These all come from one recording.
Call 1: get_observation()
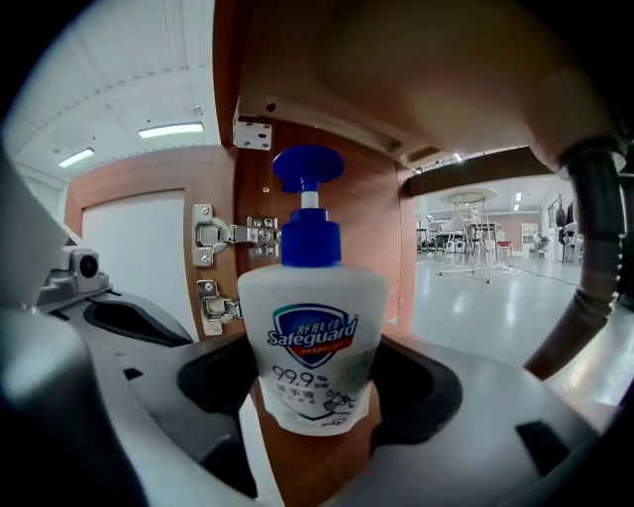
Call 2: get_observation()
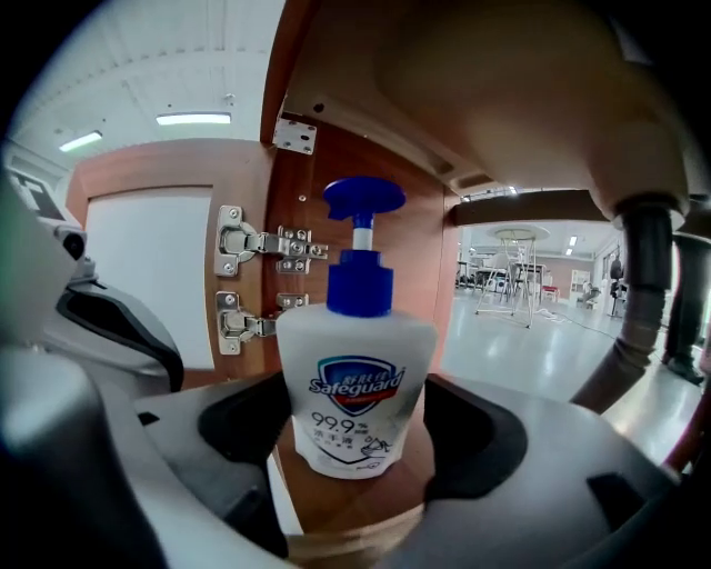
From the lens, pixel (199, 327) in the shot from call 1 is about 13 cm away.
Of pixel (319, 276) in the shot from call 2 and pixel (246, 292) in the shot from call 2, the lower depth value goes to pixel (246, 292) in the shot from call 2.
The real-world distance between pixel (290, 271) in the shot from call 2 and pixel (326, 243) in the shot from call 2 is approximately 5 cm.
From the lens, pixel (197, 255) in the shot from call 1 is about 12 cm away.
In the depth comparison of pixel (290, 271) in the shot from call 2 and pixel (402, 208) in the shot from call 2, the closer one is pixel (290, 271) in the shot from call 2.
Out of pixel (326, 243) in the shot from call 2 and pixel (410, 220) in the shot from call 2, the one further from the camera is pixel (410, 220) in the shot from call 2.
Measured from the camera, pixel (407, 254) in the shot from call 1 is 30 cm away.
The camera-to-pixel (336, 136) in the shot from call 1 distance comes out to 21 cm.
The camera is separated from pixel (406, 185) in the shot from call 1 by 29 cm.
